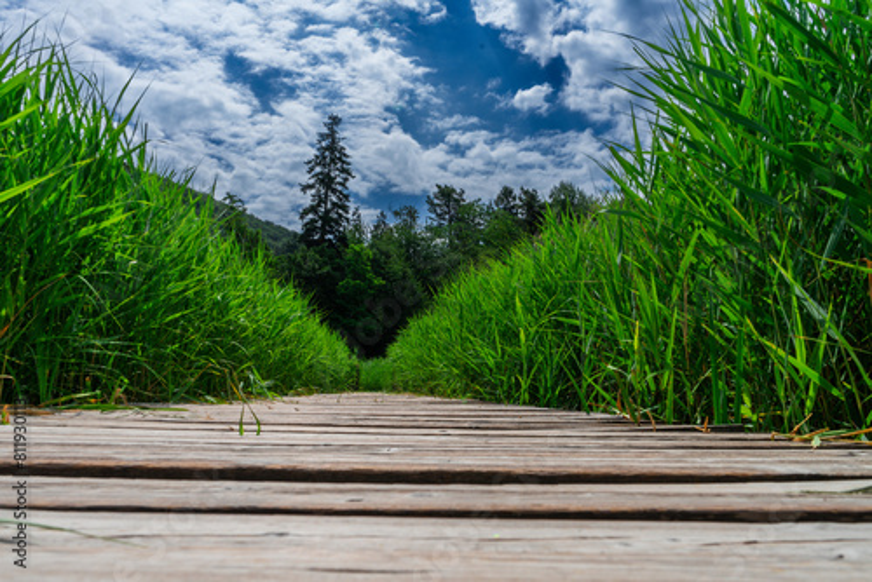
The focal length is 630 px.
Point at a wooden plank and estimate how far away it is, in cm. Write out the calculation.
Location: (415, 438)
Endpoints: (39, 431), (862, 445)
Apparent size = √((862 - 39)² + (445 - 431)²) = 823 px
True size ≈ 120.0 cm
Distance from the camera = focal length · true size / apparent size = 630 · 120.0 / 823 = 91.9 cm
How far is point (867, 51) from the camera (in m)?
0.933
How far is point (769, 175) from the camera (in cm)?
96.6
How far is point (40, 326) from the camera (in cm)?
102.4
